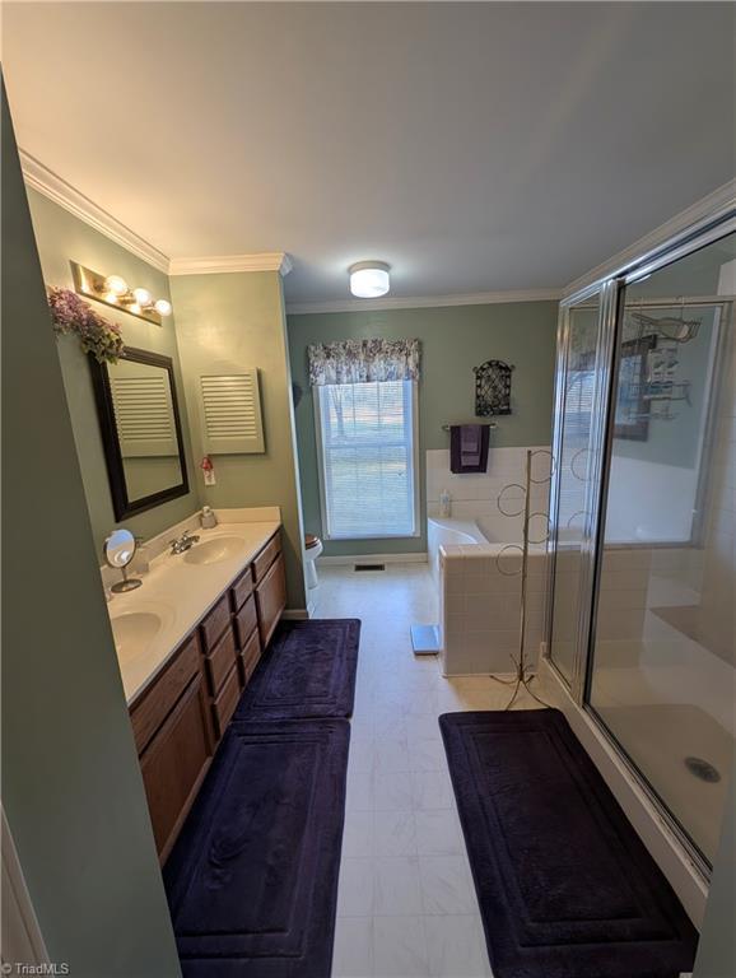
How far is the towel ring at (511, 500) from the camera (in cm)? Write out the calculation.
Edge pixels: (511, 482), (511, 518)
Real size ≈ 33.9 cm
Size in pixels = 518 - 482 = 36 px
Focal length ≈ 390 px
Distance from the camera = focal length × real size / size in pixels = 390 × 33.9 / 36 = 367.2 cm
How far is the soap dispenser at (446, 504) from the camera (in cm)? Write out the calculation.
Edge pixels: (446, 490), (446, 518)
Real size ≈ 27.3 cm
Size in pixels = 518 - 490 = 28 px
Distance from the camera = focal length × real size / size in pixels = 390 × 27.3 / 28 = 380.2 cm
